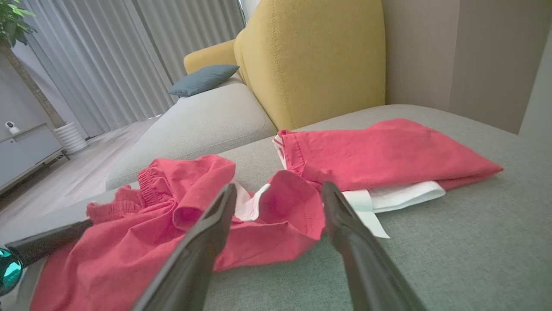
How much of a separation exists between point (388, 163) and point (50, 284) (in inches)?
14.00

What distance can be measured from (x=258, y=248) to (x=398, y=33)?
0.60 meters

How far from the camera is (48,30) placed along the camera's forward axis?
8.855ft

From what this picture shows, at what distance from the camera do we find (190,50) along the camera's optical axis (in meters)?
3.20

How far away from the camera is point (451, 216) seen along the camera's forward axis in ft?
0.61

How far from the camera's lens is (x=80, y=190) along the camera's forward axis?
61.16 inches

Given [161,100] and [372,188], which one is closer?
[372,188]

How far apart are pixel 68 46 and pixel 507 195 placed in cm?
449.8

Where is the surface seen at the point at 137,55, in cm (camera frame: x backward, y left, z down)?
(-307.5, 205.1, -173.6)

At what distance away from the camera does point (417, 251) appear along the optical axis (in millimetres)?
171

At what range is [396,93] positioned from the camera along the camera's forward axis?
1.871 ft

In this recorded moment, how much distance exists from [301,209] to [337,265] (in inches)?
2.19

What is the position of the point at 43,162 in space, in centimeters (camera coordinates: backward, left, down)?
(-219.6, 252.9, -10.7)

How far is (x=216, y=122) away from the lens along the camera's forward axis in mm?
707

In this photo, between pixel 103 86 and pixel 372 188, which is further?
pixel 103 86

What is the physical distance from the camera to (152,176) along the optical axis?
0.939 ft

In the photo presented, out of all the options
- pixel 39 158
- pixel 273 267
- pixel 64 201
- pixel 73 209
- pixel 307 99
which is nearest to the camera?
pixel 273 267

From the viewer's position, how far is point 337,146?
258mm

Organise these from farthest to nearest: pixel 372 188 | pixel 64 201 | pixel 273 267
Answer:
pixel 64 201 > pixel 372 188 > pixel 273 267

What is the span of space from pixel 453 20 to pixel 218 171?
0.50 m

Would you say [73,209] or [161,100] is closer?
[73,209]

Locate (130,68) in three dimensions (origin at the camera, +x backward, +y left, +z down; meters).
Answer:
(-3.121, 2.190, -1.560)

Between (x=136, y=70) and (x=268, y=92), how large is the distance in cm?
353.0
